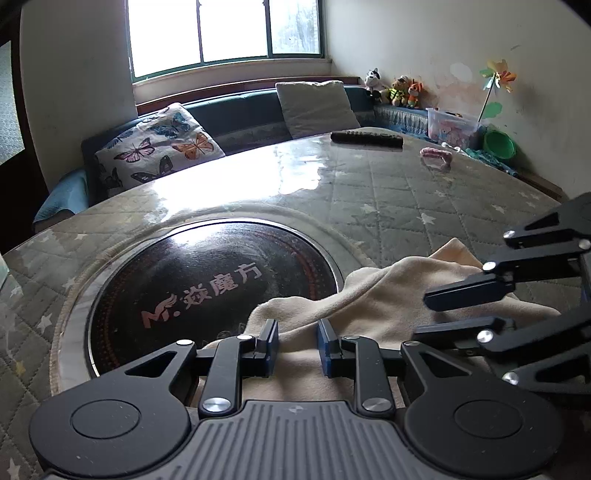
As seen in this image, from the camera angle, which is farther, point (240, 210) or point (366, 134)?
point (366, 134)

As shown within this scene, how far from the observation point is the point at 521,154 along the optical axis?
117.0 centimetres

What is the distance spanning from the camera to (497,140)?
123.5cm

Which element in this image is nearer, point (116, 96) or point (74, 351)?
point (74, 351)

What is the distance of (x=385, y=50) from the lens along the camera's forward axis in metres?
1.66

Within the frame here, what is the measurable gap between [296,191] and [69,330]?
0.30 metres

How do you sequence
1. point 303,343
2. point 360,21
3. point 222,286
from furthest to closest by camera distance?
point 360,21 → point 222,286 → point 303,343

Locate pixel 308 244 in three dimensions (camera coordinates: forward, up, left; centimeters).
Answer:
(25.5, 0.7, -1.1)

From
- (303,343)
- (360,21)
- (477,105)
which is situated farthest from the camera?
(360,21)

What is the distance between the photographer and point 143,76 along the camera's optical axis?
156.5 cm

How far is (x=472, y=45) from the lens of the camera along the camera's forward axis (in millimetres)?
1088

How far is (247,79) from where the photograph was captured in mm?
1889

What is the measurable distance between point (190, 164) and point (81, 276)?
1058 mm

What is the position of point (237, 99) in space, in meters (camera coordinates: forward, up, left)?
(1.441, 0.917, 0.358)

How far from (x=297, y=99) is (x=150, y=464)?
1838 mm

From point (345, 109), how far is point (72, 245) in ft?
5.90

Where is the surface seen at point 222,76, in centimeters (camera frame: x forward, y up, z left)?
(178.3, 137.2, 58.6)

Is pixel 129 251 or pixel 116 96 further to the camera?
pixel 116 96

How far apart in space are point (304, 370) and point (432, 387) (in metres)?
0.09

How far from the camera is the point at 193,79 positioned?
168.2 centimetres

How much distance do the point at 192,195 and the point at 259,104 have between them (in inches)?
56.41

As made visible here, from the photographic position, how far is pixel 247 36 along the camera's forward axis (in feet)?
5.91

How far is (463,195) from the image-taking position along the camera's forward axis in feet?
1.10
